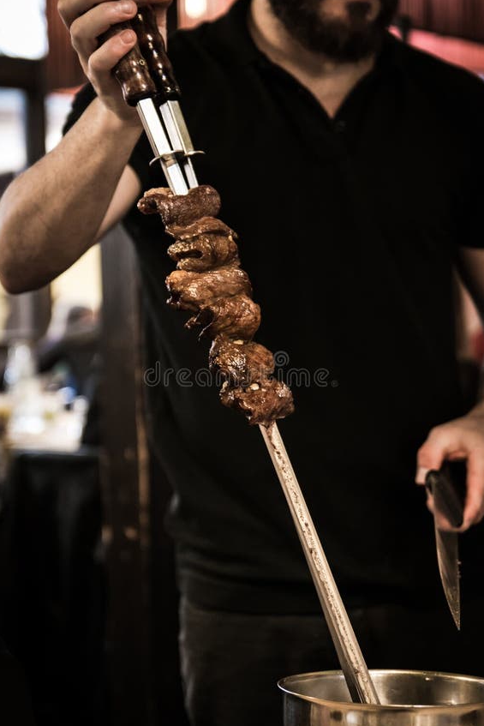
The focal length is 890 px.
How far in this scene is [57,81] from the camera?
10.2 feet

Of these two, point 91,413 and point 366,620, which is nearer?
point 366,620

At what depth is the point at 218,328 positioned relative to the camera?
0.87 m

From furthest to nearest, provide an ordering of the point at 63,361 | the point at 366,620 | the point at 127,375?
the point at 63,361
the point at 127,375
the point at 366,620

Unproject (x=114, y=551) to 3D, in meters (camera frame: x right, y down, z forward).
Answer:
(-0.35, 0.51, 2.43)

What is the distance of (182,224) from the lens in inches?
34.2

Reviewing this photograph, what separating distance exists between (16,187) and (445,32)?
120 inches

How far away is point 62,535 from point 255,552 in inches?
76.1

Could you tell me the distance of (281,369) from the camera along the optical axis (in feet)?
4.44

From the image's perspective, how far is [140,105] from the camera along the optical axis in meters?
0.84

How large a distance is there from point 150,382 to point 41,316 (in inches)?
210

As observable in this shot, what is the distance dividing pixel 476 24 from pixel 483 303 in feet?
8.83

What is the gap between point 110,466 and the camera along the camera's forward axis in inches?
95.6

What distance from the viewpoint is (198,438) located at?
53.7 inches

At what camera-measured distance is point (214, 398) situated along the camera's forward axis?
136cm

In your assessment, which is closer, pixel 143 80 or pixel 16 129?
pixel 143 80

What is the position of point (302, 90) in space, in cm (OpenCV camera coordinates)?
(10, -44, 143)

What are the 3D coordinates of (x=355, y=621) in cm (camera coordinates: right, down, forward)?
(17, 38, 132)

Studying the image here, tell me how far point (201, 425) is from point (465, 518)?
16.6 inches

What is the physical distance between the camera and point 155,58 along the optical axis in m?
0.89

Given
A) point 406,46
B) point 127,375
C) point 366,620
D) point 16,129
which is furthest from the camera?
point 16,129

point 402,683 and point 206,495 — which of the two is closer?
point 402,683

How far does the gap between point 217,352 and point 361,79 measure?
31.6 inches
